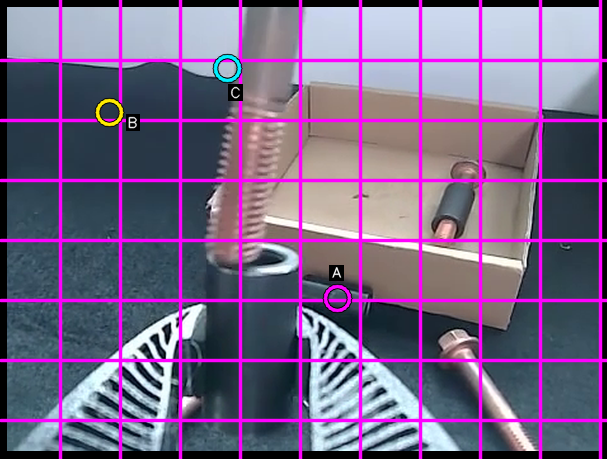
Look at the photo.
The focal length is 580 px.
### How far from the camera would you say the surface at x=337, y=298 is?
0.292m

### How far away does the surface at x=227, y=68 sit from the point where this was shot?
0.535m

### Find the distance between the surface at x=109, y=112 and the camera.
0.543m

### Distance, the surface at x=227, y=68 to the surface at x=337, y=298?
0.318m

